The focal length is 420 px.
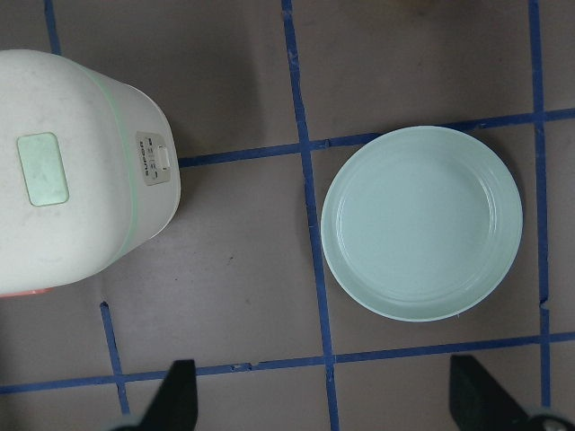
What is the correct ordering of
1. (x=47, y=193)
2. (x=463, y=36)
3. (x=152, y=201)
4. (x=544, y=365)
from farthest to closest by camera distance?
1. (x=544, y=365)
2. (x=463, y=36)
3. (x=152, y=201)
4. (x=47, y=193)

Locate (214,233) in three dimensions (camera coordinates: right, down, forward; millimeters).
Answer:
(-86, 22, 455)

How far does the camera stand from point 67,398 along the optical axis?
494mm

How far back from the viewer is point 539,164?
42.8cm

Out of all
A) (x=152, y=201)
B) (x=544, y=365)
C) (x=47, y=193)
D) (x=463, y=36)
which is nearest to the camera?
(x=47, y=193)

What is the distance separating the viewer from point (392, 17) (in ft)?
1.351

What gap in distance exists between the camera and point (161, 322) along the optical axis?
47.4 centimetres

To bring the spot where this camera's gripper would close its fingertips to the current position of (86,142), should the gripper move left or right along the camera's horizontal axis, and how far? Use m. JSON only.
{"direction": "left", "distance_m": 0.142}

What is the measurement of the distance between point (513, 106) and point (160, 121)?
1.145 feet

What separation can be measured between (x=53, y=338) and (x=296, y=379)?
0.944ft

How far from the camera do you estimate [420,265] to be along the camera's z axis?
1.453 feet

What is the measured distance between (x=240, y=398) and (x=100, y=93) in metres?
0.367

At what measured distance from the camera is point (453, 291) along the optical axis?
1.453ft

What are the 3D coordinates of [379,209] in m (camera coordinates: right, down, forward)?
(0.091, -0.003, 0.435)

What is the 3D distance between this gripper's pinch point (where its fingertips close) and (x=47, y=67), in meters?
0.246

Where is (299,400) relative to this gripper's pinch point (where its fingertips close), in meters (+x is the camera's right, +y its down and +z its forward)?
(-0.003, 0.159, 0.322)

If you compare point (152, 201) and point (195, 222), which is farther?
point (195, 222)

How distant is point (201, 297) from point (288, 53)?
0.917 feet

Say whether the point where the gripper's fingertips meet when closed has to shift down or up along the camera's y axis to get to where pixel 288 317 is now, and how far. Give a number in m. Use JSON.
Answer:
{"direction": "down", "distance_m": 0.058}

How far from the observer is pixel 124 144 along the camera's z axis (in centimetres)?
29.2

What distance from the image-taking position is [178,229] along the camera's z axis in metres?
0.456

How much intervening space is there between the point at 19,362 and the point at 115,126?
1.229 ft

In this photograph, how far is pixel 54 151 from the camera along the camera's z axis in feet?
0.853

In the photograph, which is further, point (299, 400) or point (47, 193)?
point (299, 400)

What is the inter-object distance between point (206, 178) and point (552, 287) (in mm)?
391

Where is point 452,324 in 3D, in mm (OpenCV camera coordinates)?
(176, 124, 459)
